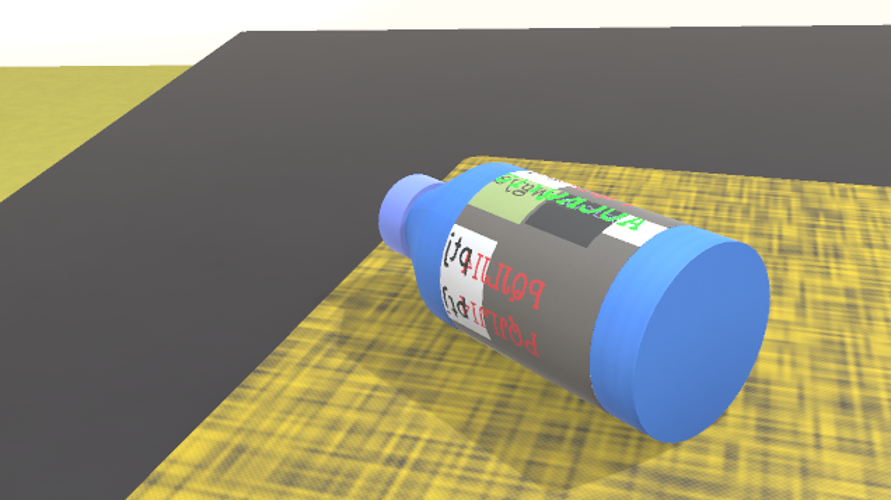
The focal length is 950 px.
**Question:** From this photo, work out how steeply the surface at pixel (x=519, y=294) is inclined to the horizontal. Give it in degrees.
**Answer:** 75 degrees.

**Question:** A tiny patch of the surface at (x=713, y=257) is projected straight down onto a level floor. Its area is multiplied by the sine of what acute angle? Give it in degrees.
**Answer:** 0 degrees.

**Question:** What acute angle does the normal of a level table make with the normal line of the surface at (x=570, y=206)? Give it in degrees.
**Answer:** 11 degrees.

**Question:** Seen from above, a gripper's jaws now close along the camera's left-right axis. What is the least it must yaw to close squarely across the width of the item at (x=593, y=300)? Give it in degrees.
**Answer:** 38 degrees.

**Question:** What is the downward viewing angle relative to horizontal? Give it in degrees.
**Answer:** 23 degrees.

